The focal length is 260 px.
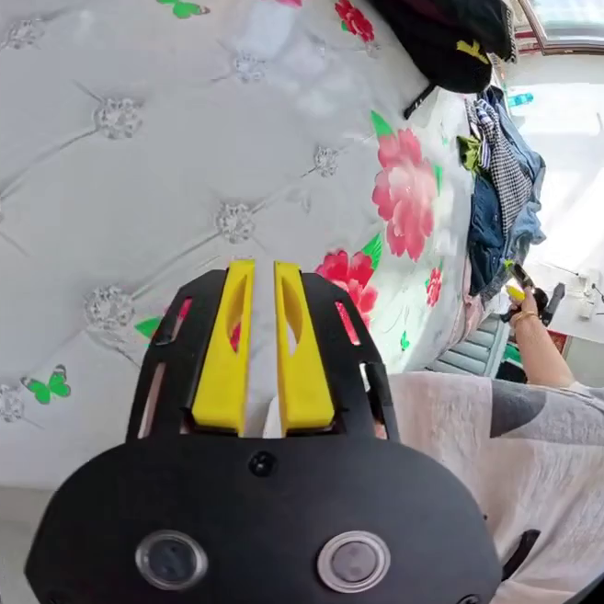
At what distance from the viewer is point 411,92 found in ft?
0.857

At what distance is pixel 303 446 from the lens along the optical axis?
0.184 ft

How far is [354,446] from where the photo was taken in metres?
0.057

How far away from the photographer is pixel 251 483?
4.8 cm
